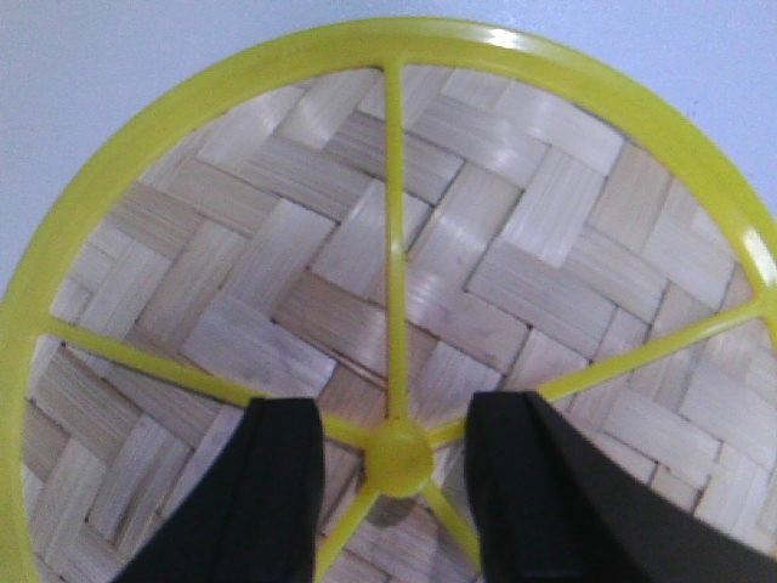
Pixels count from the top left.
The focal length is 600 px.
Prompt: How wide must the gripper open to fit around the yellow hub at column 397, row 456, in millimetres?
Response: Around 14 millimetres across.

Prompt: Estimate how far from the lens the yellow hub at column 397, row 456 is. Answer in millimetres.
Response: The yellow hub at column 397, row 456 sits about 121 millimetres away.

